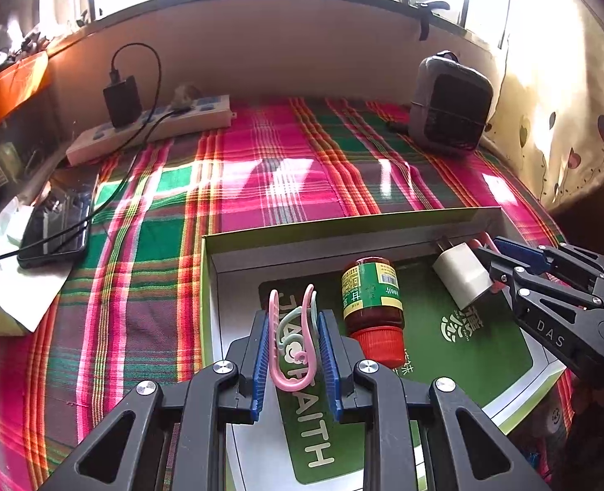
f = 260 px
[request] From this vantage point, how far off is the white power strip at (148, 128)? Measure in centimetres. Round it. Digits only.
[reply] 26
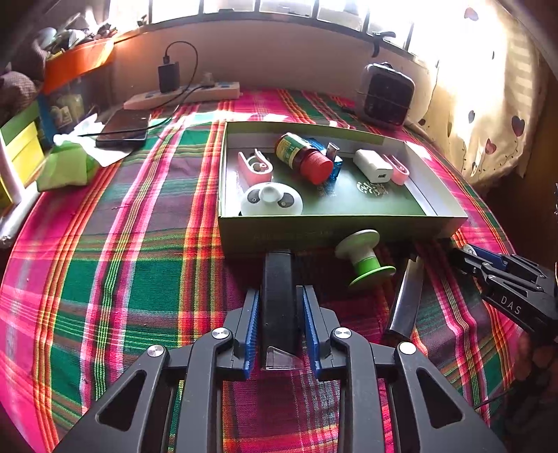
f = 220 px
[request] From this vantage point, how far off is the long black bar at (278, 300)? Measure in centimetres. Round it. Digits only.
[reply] 10
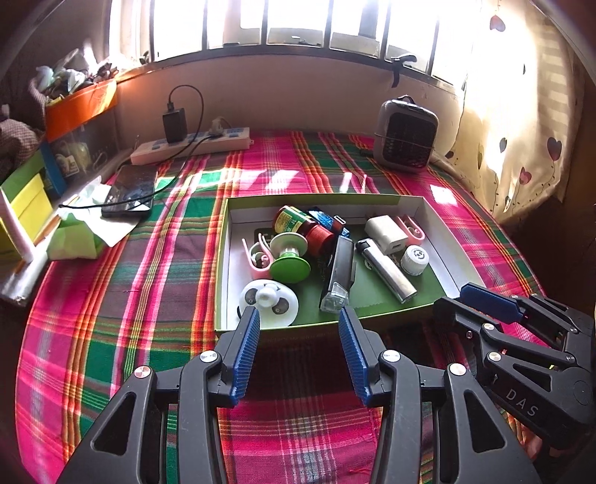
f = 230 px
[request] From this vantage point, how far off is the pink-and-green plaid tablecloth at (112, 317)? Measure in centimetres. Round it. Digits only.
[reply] 16
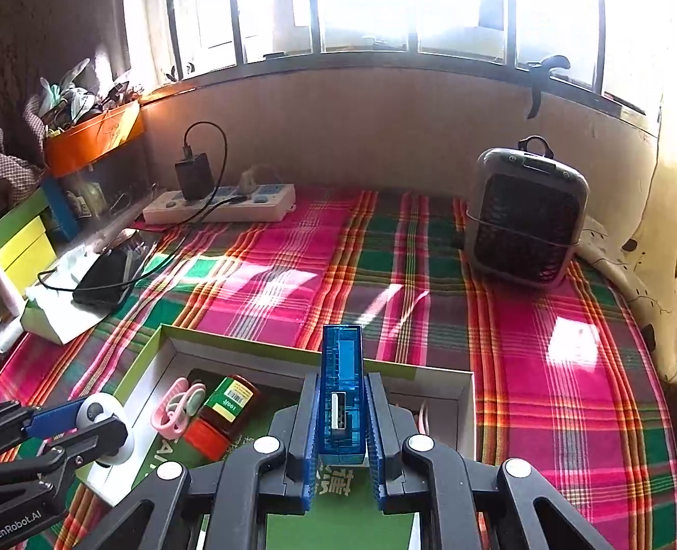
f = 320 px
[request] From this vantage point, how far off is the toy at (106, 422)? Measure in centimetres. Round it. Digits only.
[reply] 13
